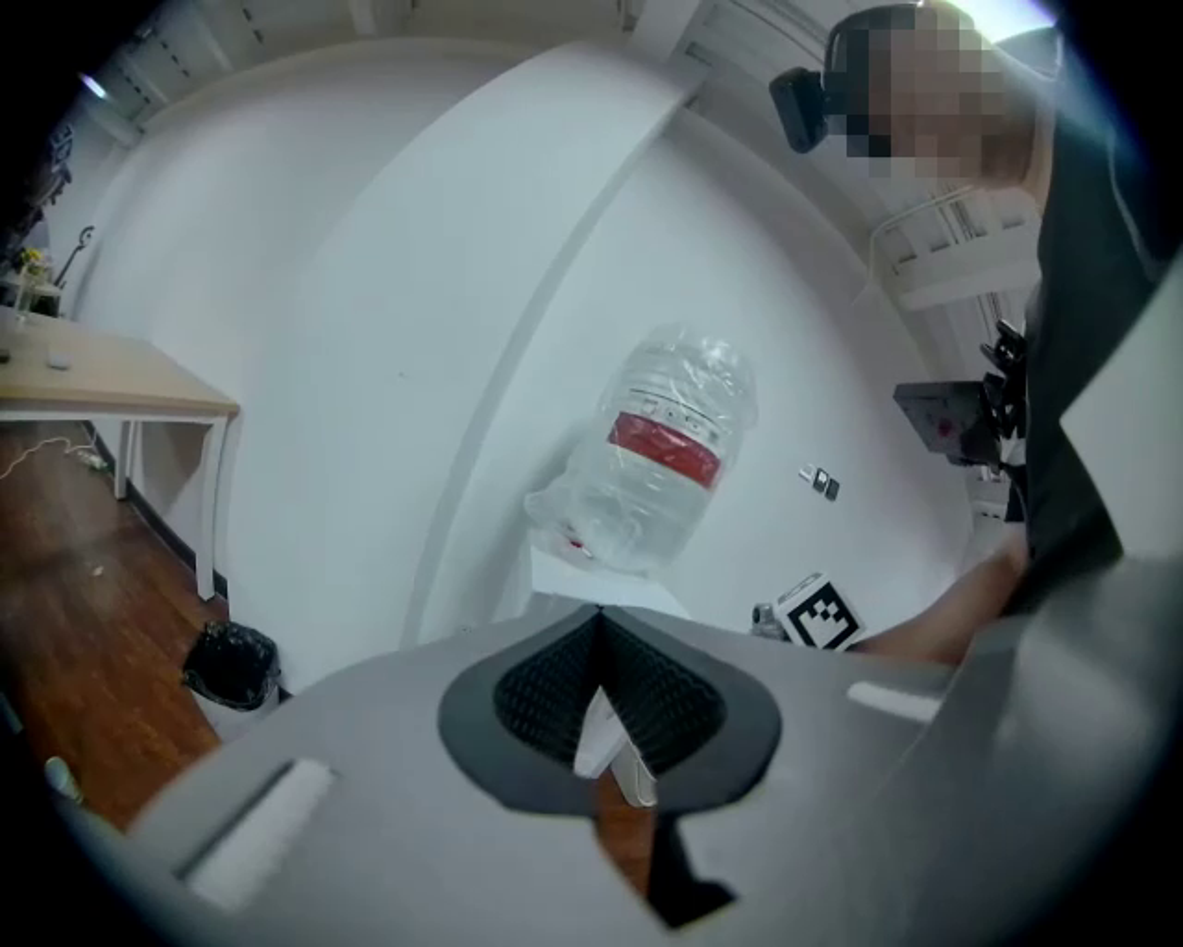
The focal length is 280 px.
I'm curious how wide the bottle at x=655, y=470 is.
10.2 in, roughly.
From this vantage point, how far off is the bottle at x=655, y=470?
Close to 17.3 in.
